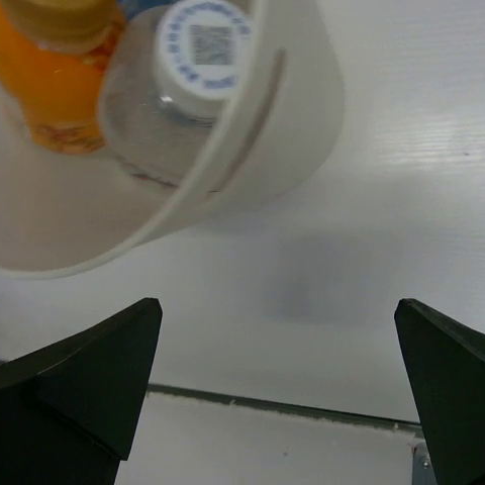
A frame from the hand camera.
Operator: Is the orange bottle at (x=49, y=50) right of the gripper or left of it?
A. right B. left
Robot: B.
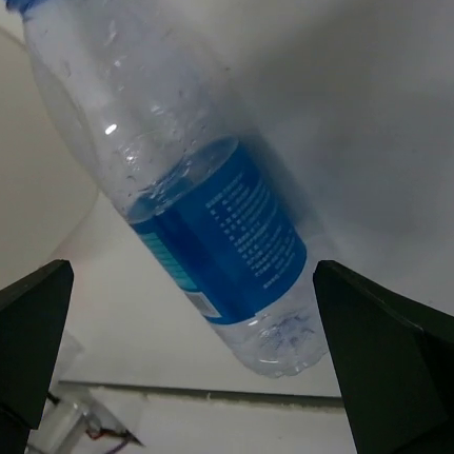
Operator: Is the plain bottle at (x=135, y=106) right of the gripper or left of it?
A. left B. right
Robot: A.
